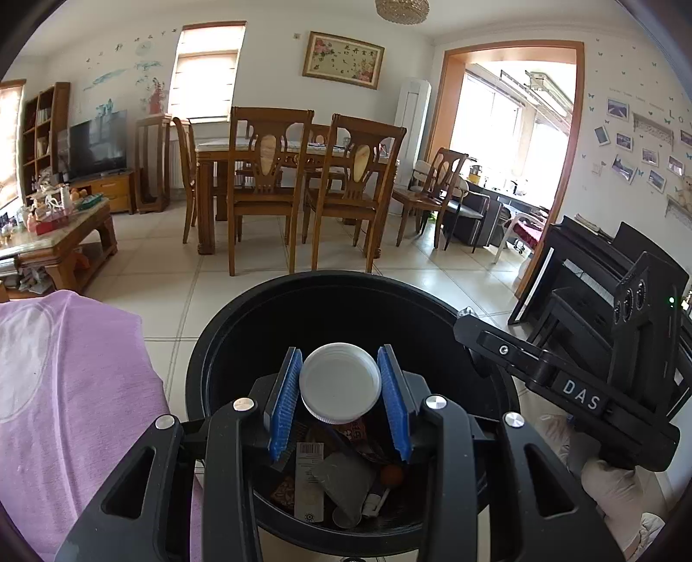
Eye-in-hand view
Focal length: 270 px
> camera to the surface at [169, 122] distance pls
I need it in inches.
Roughly 85.5 inches.
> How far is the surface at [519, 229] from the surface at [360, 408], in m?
~3.080 meters
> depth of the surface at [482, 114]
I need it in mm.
3094 millimeters or so.
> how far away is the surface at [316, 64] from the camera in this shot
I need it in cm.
Approximately 245.8 centimeters.
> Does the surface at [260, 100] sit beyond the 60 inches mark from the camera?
Yep.
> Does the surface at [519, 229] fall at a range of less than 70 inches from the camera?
Nope.
